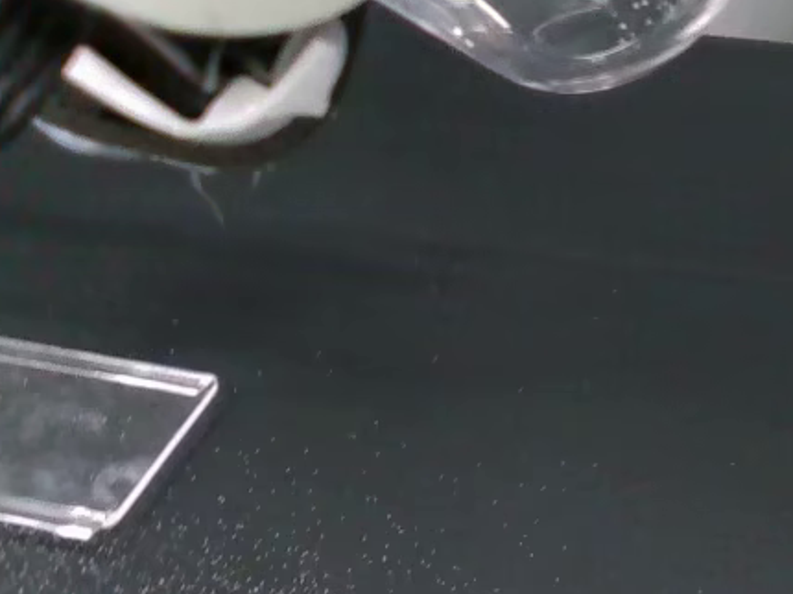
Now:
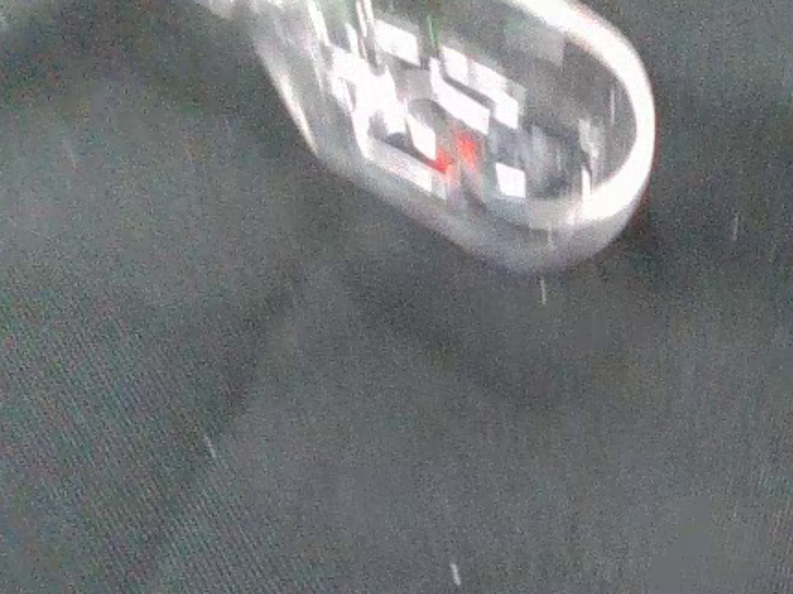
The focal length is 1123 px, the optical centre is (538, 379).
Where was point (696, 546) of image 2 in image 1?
out of view
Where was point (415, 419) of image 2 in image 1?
out of view
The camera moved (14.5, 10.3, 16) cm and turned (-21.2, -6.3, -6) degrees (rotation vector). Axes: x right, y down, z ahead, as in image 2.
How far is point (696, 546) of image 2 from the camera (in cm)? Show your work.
Match in image 1: out of view, so can't triangulate
Estimated depth ~ 17.6 cm
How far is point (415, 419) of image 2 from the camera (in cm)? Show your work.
Match in image 1: out of view, so can't triangulate
Estimated depth ~ 18.7 cm
